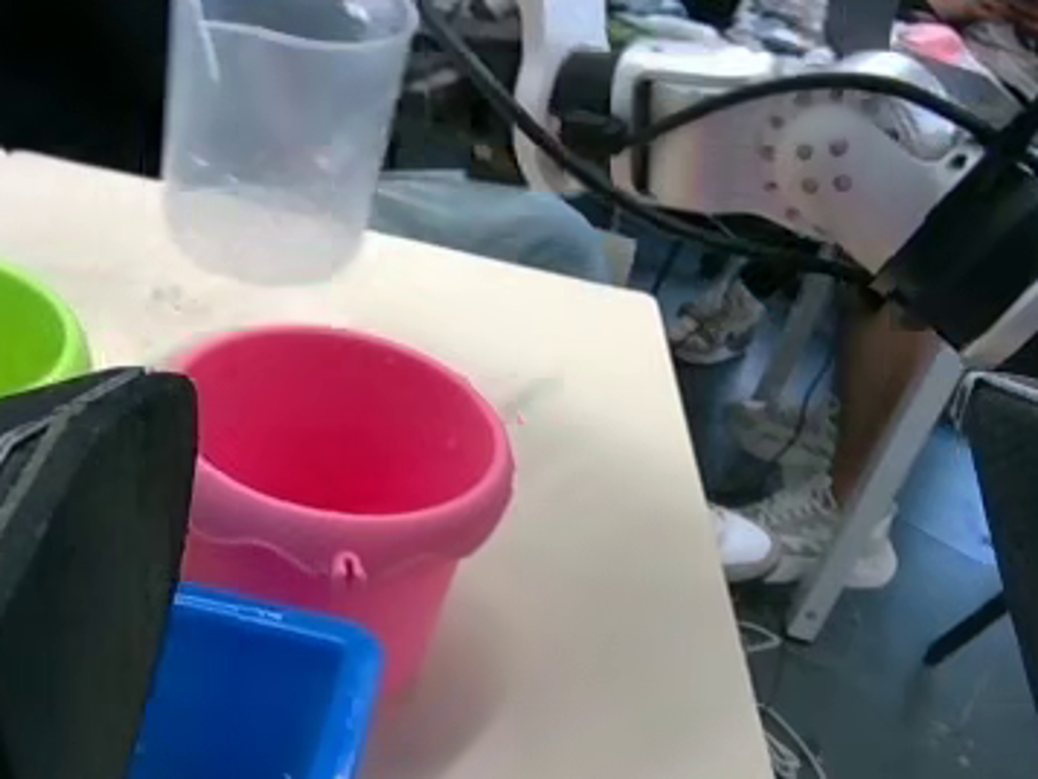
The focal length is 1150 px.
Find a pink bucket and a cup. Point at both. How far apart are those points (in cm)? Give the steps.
Pink bucket: pixel (353, 463), depth ≈ 37.9 cm
Cup: pixel (289, 106), depth ≈ 39.4 cm
Difference in the image plane ≈ 12.6 cm
Depth difference = 39.4 - 37.9 = 1.5 cm
Total distance = √(difference in the image plane² + depth difference²) = √(12.6² + 1.5²) = 12.7 cm
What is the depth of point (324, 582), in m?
0.299
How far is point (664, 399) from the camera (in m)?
0.589
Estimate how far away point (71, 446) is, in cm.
7.3
